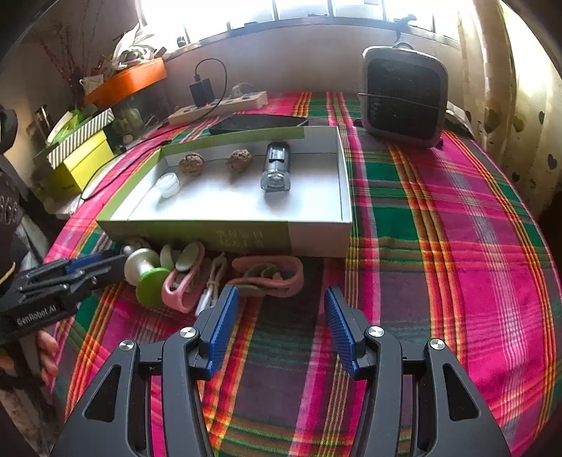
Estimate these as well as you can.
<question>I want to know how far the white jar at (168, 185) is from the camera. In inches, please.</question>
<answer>8.5 inches.</answer>
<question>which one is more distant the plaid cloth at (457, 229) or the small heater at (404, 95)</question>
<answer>The small heater.</answer>
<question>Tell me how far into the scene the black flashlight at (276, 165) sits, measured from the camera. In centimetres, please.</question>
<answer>19.1 centimetres.</answer>
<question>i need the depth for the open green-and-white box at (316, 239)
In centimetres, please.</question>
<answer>13.1 centimetres.</answer>
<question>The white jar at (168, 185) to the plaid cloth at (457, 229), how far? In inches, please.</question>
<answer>11.6 inches.</answer>
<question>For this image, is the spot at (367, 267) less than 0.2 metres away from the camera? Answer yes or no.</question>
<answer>Yes.</answer>
